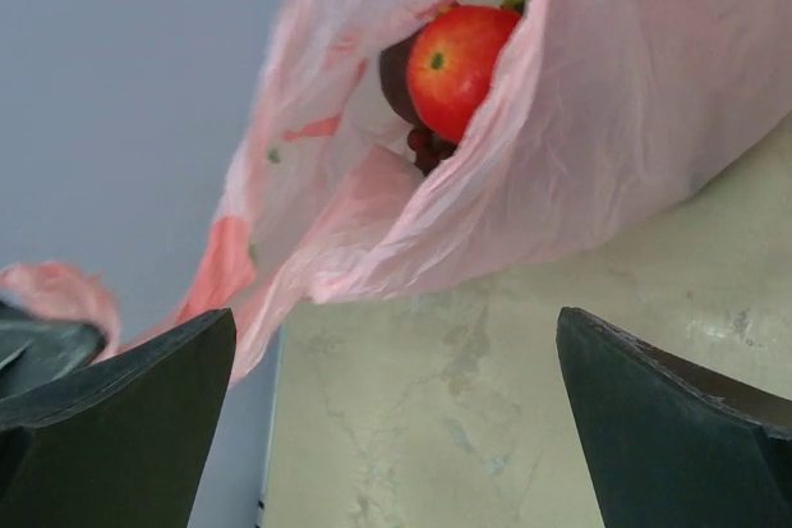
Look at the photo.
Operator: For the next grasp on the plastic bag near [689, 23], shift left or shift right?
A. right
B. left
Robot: A
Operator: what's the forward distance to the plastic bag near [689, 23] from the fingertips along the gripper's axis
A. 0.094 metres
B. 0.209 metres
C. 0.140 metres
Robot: A
